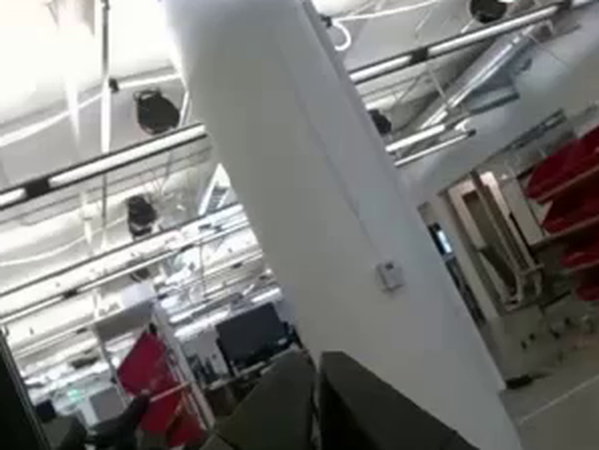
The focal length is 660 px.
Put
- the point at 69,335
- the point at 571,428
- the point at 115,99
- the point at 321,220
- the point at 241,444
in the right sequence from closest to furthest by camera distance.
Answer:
the point at 241,444
the point at 321,220
the point at 571,428
the point at 115,99
the point at 69,335

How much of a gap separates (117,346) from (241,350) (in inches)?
35.13

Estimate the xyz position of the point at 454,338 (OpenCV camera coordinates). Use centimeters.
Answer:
(60.1, 44.4, 257.4)

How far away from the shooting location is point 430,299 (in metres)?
2.586

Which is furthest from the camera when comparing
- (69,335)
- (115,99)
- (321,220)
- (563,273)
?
(563,273)

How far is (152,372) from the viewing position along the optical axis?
421.4 centimetres

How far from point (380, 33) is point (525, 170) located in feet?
5.460

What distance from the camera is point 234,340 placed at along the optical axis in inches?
182.28

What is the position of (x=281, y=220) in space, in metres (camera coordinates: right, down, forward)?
(-0.080, -0.013, 2.736)

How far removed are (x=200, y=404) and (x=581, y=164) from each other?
321.5 centimetres

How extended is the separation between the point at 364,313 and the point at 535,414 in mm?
1832

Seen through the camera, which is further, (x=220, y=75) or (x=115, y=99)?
(x=115, y=99)

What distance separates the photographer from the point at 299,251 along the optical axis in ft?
8.907

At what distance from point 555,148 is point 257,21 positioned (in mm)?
3270

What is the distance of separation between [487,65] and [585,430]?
307.9 centimetres

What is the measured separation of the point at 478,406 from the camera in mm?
2552

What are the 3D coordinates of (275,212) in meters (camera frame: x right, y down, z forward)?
(-0.106, -0.047, 2.748)

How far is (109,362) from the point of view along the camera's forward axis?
179.87 inches

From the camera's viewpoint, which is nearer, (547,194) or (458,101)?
(547,194)

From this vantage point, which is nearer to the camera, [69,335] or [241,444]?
[241,444]

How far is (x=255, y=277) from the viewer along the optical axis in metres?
4.884

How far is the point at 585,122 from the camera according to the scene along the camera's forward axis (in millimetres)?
5089

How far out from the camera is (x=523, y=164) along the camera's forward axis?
534.9 centimetres
